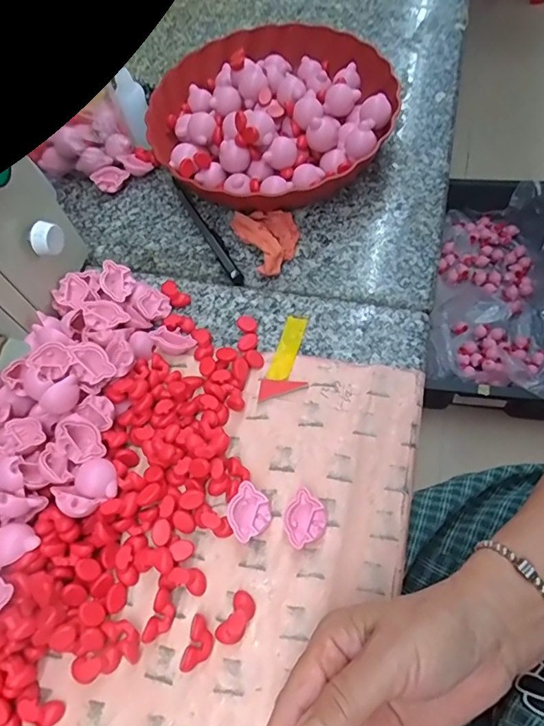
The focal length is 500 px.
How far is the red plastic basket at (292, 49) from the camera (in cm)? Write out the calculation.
Edges: (146, 117), (398, 117)
Actual size ~ 25.6 cm
Size in the image = 398 - 146 = 252 px
Distance from the camera = focal length * actual size / size in the image = 500 * 25.6 / 252 = 50.8 cm
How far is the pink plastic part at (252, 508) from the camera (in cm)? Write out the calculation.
Edges: (267, 497), (233, 534)
Actual size ~ 3.4 cm
Size in the image = sqrt((267 - 233)**2 + (534 - 497)**2) = 50 px
Distance from the camera = focal length * actual size / size in the image = 500 * 3.4 / 50 = 34.0 cm
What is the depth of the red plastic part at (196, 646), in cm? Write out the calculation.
Edges: (201, 614), (184, 672)
Actual size ~ 3.7 cm
Size in the image = sqrt((201 - 184)**2 + (672 - 614)**2) = 60 px
Distance from the camera = focal length * actual size / size in the image = 500 * 3.7 / 60 = 30.8 cm
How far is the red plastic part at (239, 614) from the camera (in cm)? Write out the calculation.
Edges: (249, 594), (223, 644)
Actual size ~ 3.5 cm
Size in the image = sqrt((249 - 223)**2 + (644 - 594)**2) = 56 px
Distance from the camera = focal length * actual size / size in the image = 500 * 3.5 / 56 = 31.2 cm
